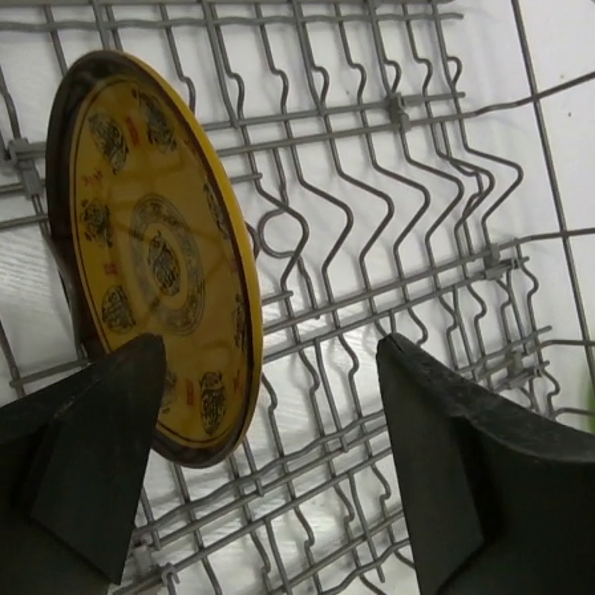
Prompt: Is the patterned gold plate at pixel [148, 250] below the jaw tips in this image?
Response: no

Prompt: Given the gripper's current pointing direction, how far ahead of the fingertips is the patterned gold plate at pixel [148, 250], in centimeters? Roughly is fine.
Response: ~5 cm

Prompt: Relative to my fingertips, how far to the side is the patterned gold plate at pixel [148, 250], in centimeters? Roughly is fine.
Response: left by 5 cm

